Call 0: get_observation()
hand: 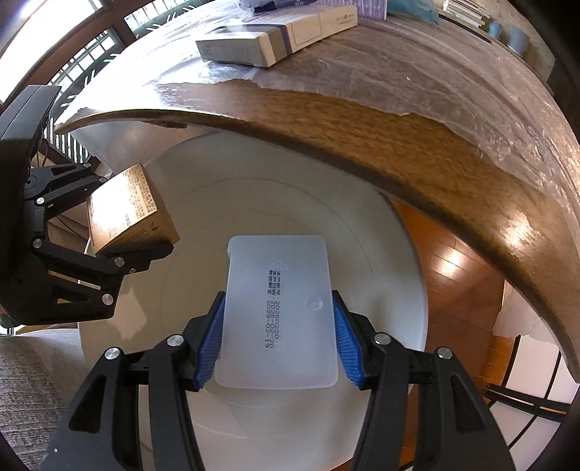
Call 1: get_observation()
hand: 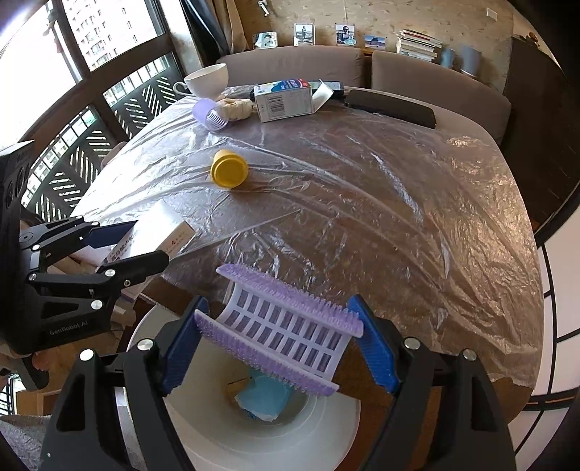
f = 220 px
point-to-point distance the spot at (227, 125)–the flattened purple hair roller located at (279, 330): 29.5 centimeters
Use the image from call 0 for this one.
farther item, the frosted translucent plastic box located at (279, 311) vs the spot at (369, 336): The frosted translucent plastic box located at (279, 311)
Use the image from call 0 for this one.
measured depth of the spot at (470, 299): 62.6 centimeters
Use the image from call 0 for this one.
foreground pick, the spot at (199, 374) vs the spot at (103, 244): The spot at (199, 374)
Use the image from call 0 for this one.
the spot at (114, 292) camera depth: 10.9 centimeters
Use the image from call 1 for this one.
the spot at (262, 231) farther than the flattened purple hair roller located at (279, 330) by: 8.2 centimeters
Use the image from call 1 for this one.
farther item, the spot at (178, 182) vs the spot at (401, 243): The spot at (178, 182)
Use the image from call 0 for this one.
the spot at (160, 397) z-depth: 4.4 centimeters
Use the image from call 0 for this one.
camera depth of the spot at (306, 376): 8.9 centimeters
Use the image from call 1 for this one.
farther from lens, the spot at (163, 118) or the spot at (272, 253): The spot at (163, 118)
